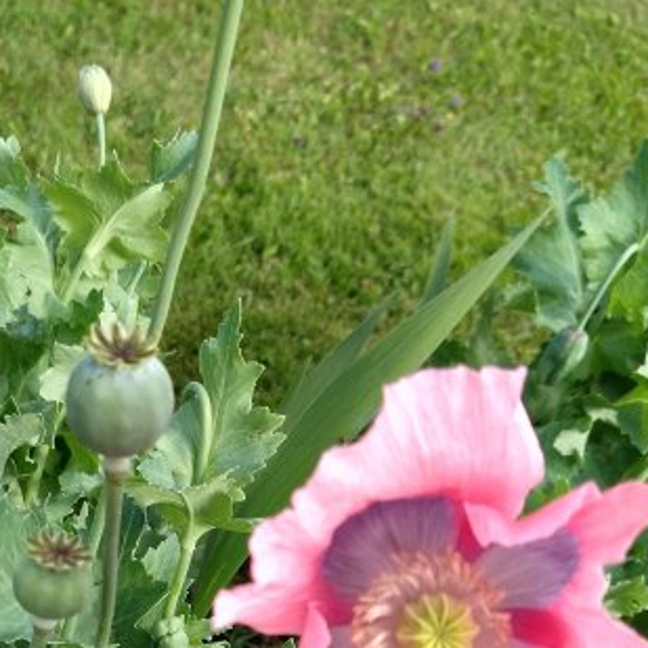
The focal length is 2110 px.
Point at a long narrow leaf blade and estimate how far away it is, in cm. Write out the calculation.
Location: (351, 405)
Edges: (196, 607), (544, 212)
Size in the image = √((544 - 196)² + (607 - 212)²) = 526 px
Real size ≈ 18.2 cm
Depth = focal length × real size / size in the image = 2110 × 18.2 / 526 = 73.0 cm
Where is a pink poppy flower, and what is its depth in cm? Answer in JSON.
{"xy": [445, 632], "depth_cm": 50.7}
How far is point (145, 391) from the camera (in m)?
0.468
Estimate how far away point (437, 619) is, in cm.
50.9
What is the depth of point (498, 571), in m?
0.507
